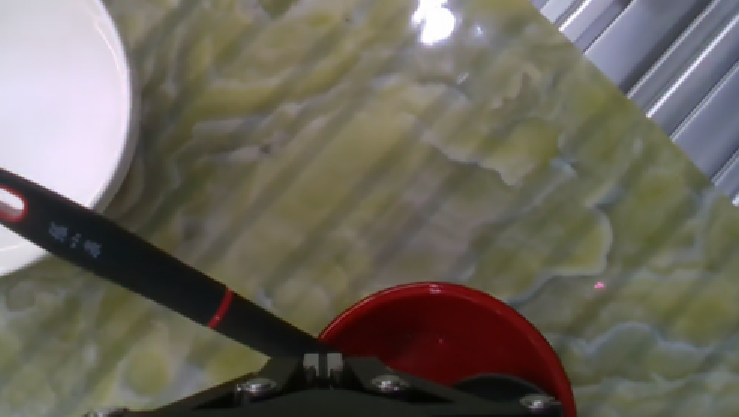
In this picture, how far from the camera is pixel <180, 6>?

About 0.417 metres

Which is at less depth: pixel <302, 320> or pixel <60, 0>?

Pixel <60, 0>

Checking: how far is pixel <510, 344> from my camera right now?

About 0.392 metres

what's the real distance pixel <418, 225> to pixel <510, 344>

About 0.091 metres

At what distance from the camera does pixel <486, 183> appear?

About 0.436 metres

